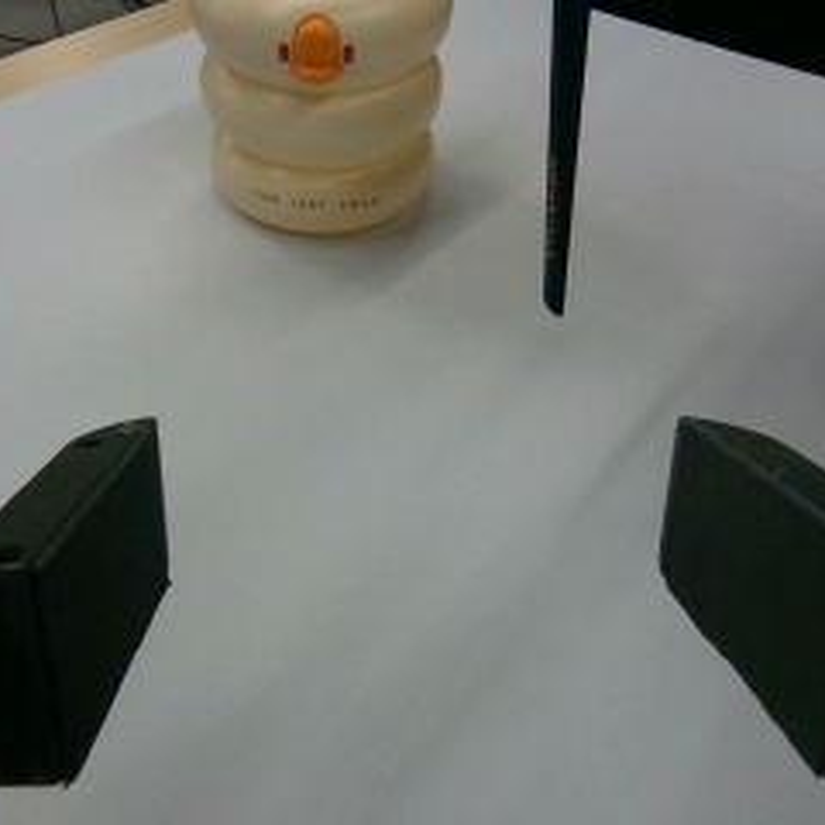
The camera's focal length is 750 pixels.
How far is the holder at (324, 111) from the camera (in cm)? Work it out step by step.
Real span ≈ 9.0 cm
Opposite edges: (211, 118), (431, 118)
Span in the image = 431 - 211 = 220 px
Distance from the camera = focal length · real span / span in the image = 750 · 9.0 / 220 = 30.7 cm
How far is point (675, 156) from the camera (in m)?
0.39
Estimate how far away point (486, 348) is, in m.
0.29
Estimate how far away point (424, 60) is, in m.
0.29
